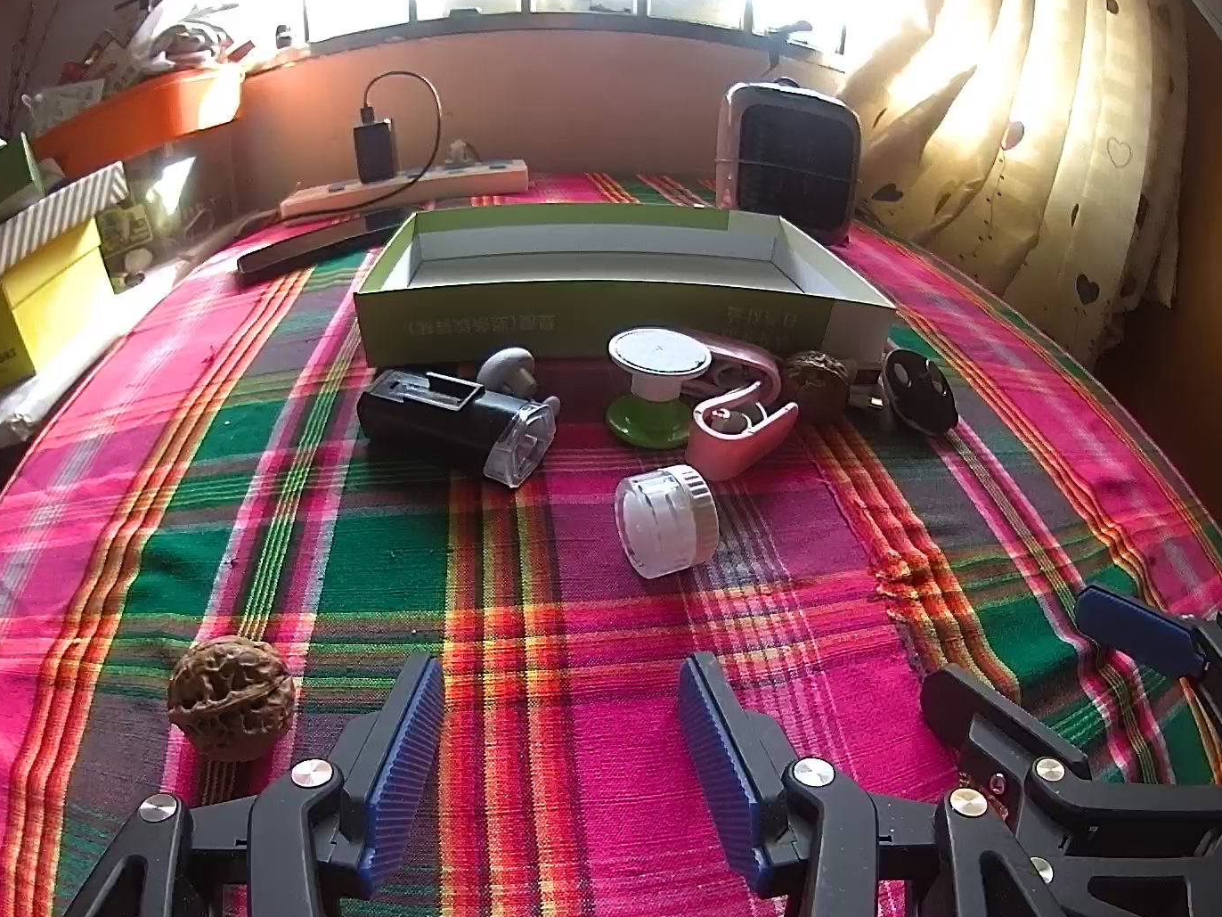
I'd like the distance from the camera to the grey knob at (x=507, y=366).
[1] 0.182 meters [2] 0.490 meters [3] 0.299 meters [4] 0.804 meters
[1] 0.182 meters
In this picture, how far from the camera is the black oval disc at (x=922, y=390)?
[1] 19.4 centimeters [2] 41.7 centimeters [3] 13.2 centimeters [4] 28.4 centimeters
[1] 19.4 centimeters
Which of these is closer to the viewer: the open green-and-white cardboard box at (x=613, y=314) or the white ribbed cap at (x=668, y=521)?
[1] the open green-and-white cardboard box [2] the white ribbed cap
[2] the white ribbed cap
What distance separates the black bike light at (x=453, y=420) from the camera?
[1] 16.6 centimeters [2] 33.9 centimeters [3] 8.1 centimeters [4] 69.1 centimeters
[1] 16.6 centimeters
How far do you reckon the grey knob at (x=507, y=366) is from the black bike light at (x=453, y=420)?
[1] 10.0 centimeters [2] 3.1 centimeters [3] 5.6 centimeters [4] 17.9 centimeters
[2] 3.1 centimeters
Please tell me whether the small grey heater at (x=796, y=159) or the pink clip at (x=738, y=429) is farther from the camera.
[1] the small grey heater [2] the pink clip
[1] the small grey heater
